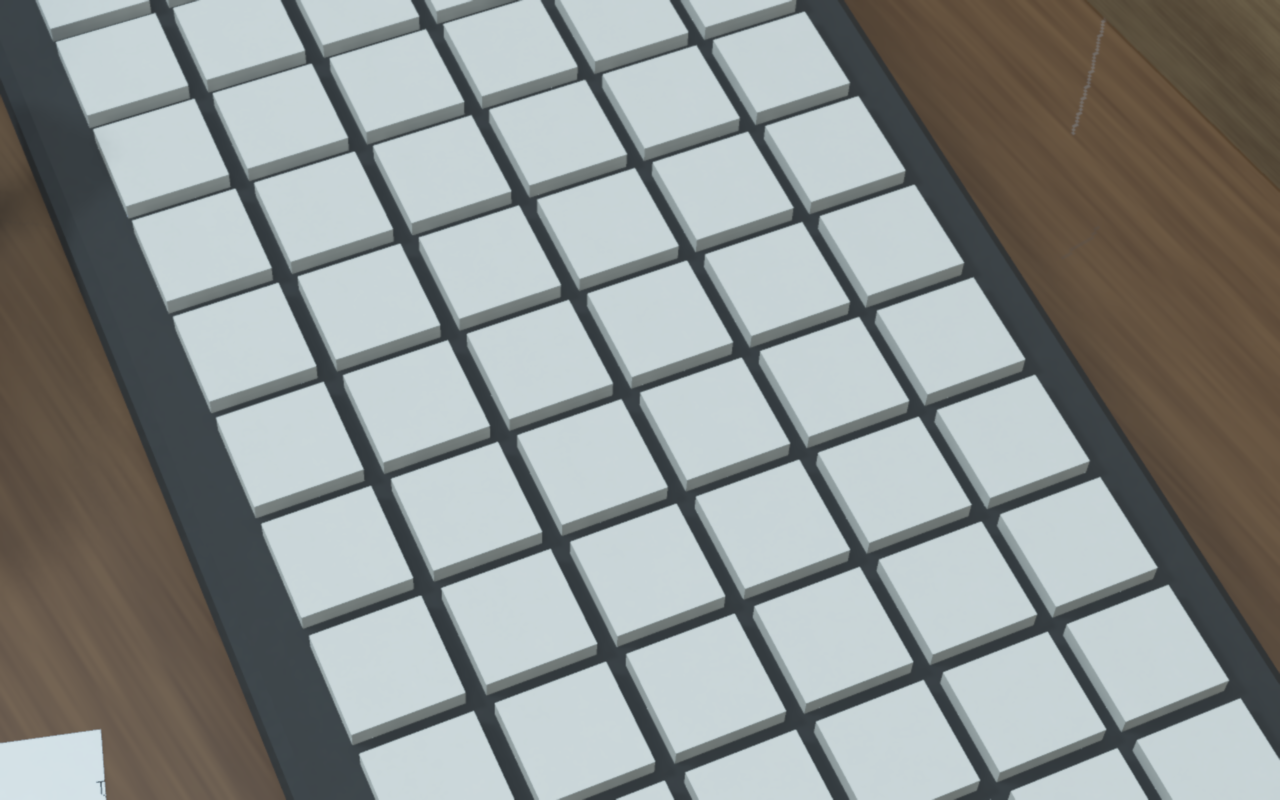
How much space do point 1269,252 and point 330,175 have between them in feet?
0.48

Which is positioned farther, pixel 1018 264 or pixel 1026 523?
pixel 1018 264

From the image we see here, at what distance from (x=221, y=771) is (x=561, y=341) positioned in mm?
78

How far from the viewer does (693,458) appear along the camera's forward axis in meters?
0.37

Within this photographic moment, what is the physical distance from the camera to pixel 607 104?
413 mm

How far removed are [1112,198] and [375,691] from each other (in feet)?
0.49

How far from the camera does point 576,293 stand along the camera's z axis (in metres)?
0.39

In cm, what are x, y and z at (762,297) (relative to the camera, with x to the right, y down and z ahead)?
(1.8, -1.5, 38.9)

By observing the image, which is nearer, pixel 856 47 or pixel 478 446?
pixel 478 446

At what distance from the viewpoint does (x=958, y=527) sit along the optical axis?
1.220ft

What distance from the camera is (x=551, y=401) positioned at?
0.38m

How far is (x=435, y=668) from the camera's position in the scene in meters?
0.35

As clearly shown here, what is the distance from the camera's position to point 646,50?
417 mm

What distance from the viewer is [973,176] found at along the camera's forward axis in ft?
1.40

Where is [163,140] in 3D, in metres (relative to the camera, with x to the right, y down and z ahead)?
(-0.072, -0.039, 0.402)

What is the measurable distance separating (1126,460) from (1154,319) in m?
0.04

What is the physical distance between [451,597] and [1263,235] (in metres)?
0.15

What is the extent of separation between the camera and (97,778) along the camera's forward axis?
14.18 inches

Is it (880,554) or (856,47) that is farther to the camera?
(856,47)

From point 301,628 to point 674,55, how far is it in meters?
0.11

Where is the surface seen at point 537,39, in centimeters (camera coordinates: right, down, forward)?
(-1.6, -5.7, 41.6)
